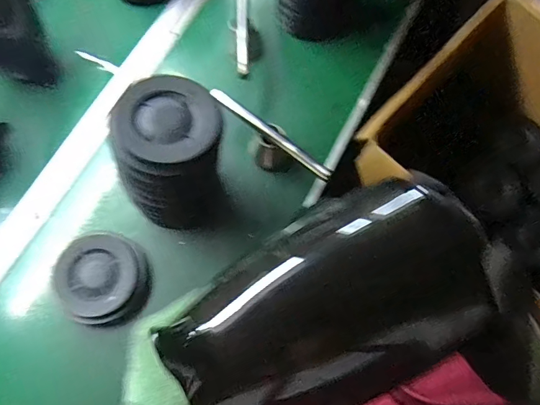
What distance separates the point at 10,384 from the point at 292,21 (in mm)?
670

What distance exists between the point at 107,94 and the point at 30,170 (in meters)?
0.183

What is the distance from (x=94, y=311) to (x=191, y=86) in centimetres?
32.0

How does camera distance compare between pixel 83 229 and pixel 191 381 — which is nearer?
pixel 191 381

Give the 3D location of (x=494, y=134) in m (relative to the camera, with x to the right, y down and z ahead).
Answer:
(0.449, -0.136, 0.859)

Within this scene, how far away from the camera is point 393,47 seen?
749mm

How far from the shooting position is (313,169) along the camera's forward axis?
59.5 cm

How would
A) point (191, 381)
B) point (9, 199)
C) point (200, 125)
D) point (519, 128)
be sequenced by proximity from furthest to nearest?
1. point (519, 128)
2. point (9, 199)
3. point (200, 125)
4. point (191, 381)

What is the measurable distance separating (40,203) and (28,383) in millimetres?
248

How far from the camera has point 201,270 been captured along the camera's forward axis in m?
0.613

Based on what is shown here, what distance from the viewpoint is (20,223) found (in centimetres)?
62.4

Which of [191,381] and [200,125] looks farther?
[200,125]

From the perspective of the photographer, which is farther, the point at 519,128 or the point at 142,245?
the point at 519,128

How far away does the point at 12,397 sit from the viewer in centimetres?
55.8

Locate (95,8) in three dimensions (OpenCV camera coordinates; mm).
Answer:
(-311, -345, 764)

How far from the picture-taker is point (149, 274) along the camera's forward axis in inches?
23.55

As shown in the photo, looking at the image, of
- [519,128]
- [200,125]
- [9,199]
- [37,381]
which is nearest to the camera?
[200,125]

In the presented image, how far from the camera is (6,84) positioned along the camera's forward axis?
0.654 m

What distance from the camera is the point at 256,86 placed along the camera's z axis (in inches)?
27.24

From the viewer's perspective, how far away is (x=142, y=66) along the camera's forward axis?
705mm

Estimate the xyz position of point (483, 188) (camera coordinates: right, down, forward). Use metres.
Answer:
(0.445, -0.029, 0.897)

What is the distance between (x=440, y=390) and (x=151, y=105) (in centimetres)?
45.6

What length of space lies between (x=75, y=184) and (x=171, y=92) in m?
0.273
